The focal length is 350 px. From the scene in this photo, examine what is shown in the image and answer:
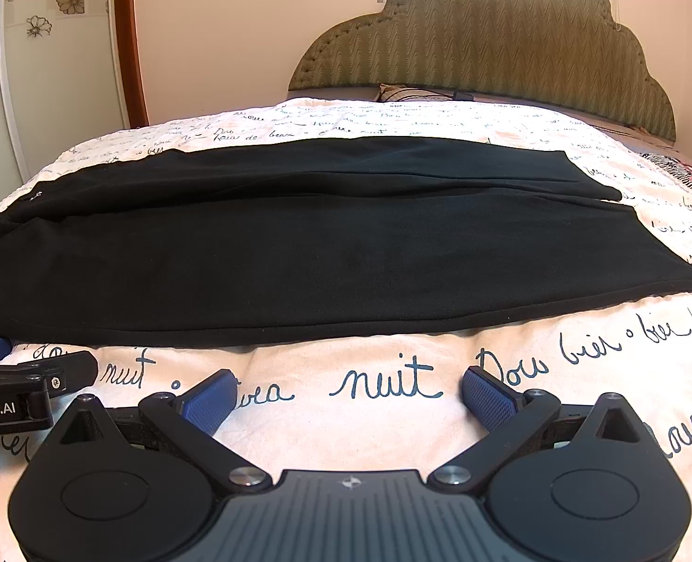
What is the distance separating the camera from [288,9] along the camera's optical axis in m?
1.114

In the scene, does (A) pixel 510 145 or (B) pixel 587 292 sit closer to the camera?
(B) pixel 587 292

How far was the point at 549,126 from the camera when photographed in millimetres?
534

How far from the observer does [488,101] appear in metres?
1.218

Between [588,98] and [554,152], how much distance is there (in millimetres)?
1447

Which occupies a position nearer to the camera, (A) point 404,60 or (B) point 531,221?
(B) point 531,221

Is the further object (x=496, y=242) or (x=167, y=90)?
(x=167, y=90)

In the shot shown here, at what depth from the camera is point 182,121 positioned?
2.179 feet

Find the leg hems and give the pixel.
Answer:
(658,258)

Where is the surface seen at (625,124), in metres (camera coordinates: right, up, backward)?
(1.484, 0.857, -1.269)

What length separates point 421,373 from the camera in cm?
14.0

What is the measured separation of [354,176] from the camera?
0.276 m

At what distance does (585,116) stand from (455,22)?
0.790 m

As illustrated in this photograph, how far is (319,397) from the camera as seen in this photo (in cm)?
13.0

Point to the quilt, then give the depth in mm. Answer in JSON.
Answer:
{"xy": [401, 427], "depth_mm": 120}

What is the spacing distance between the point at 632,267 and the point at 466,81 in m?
1.400

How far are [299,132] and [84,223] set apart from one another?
11.93 inches

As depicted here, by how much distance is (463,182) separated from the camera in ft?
0.902

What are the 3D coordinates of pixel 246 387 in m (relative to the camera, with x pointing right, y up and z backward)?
(-0.042, -0.044, -0.137)
